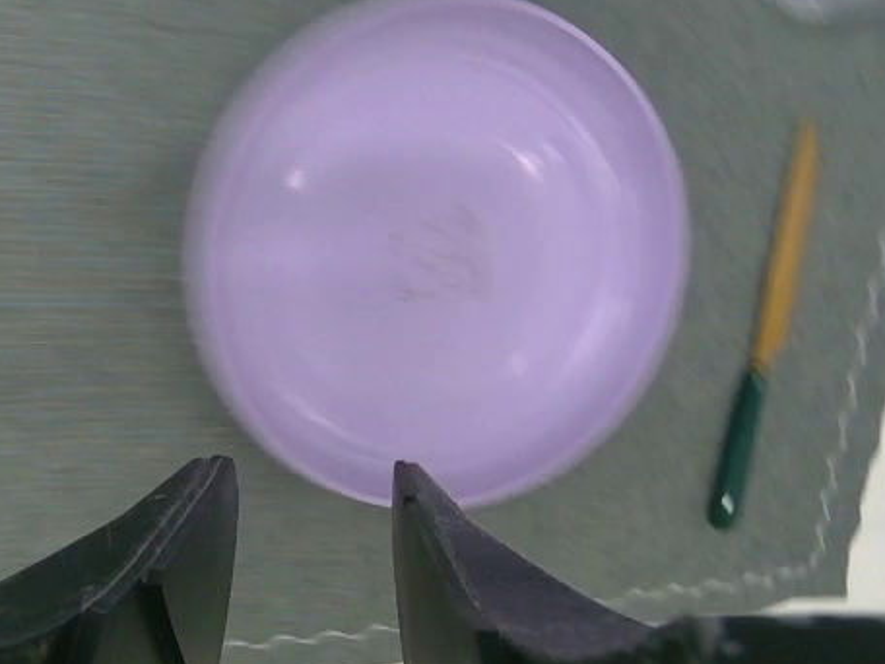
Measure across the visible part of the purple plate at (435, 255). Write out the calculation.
Physical size ≈ 20.3 cm
Edges: (187, 246), (688, 246)
Size in the image = 688 − 187 = 501 px
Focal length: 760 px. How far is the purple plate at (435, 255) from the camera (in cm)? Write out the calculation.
Depth = focal length × physical size / size in the image = 760 × 20.3 / 501 = 30.8 cm
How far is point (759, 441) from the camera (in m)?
0.376
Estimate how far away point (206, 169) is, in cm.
29.0
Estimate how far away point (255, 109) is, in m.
0.284
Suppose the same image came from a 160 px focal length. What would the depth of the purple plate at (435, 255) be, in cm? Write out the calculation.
Depth = focal length × physical size / size in the image = 160 × 20.3 / 501 = 6.5 cm
